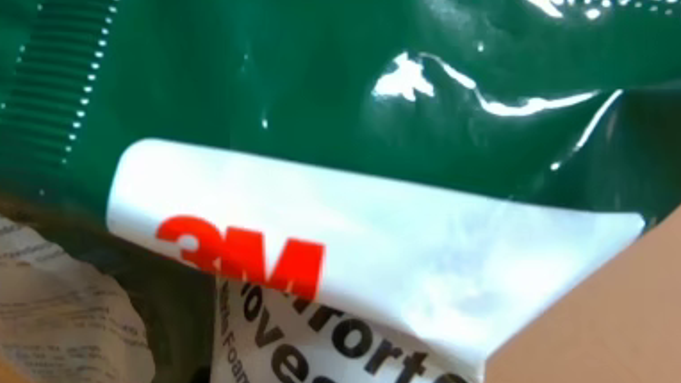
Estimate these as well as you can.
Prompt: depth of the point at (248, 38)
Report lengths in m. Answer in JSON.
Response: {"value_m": 0.060}

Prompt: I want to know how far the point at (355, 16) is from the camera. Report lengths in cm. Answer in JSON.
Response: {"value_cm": 6.0}

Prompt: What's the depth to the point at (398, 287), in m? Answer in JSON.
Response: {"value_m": 0.062}

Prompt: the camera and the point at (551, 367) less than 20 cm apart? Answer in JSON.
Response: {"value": false}

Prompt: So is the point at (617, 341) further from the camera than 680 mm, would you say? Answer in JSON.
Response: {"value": false}

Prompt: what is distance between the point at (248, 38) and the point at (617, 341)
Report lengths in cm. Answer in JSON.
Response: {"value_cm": 37.4}

